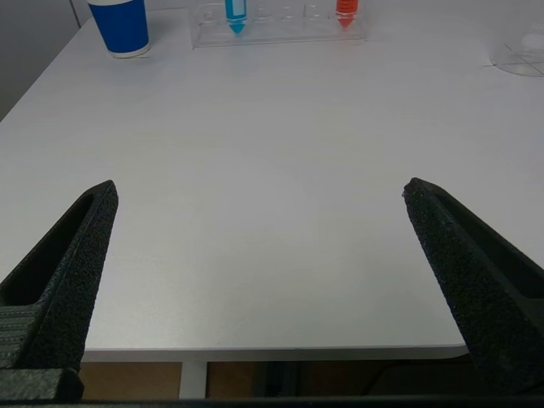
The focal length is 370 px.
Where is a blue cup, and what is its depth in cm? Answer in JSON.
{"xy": [128, 35], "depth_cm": 48.4}
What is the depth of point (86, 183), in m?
0.334
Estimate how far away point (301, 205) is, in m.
0.295
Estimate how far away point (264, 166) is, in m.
0.332
